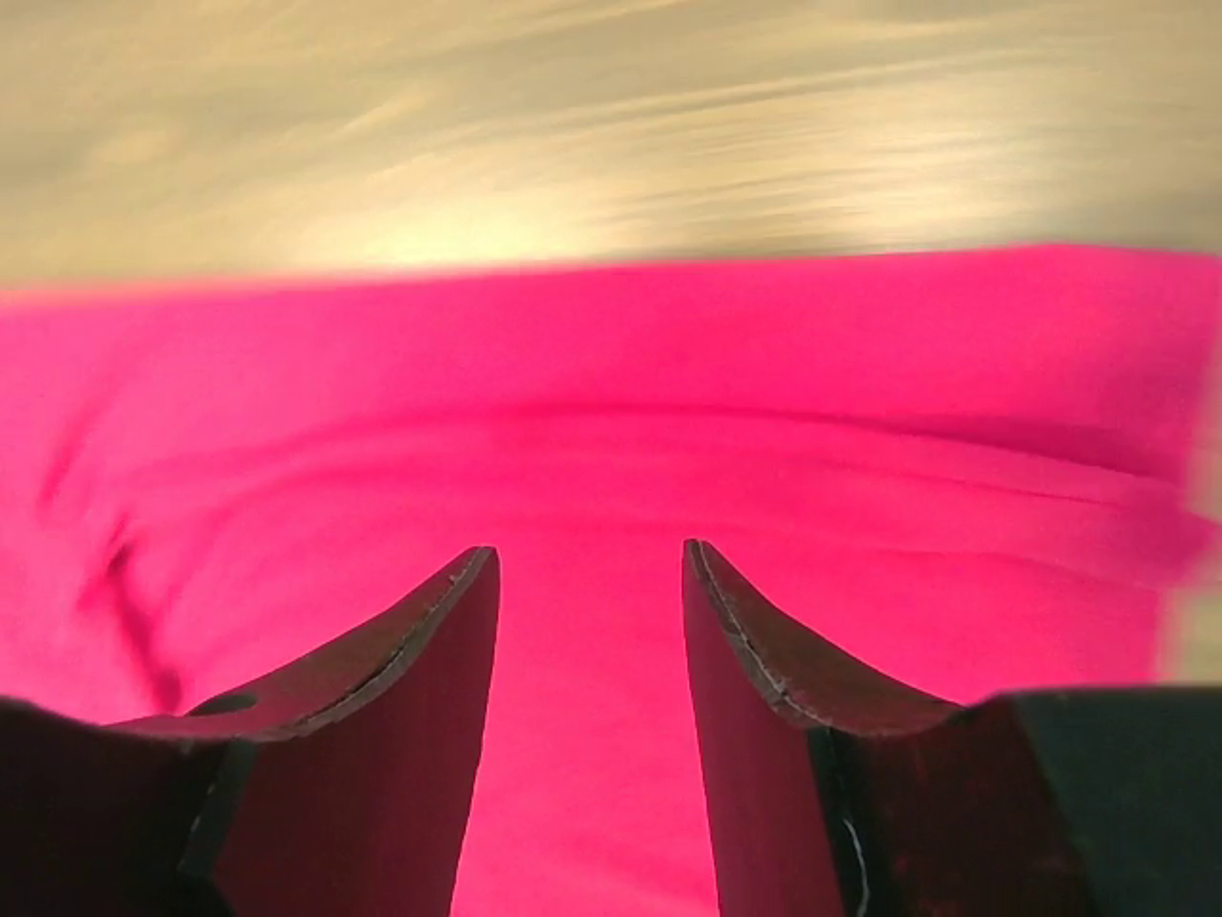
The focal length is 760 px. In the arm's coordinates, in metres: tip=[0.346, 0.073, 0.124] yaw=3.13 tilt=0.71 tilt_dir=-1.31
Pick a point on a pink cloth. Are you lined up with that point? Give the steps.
Pink cloth: pixel (575, 423)
Spot straight below the gripper: (667, 466)
Gap right in the picture ~ -0.030 m
Gap up in the picture ~ 0.013 m
Picture right, in the arm's axes = (cos(yaw), sin(yaw)) = (cos(3.13), sin(3.13)) = (-1.000, 0.012)
Picture up, in the arm's axes = (-sin(yaw), cos(yaw)) = (-0.012, -1.000)
Move = gap right * picture right + gap up * picture up = -0.030 * (-1.000, 0.012) + 0.013 * (-0.012, -1.000) = (0.030, -0.013) m
Target = tip + move = (0.346, 0.073) + (0.030, -0.013) = (0.376, 0.060) m
Length of the move = sqrt(0.030**2 + (-0.013)**2) = 0.033 m
Lined up (within 0.02 m)? 0.033 >= 0.02, so no
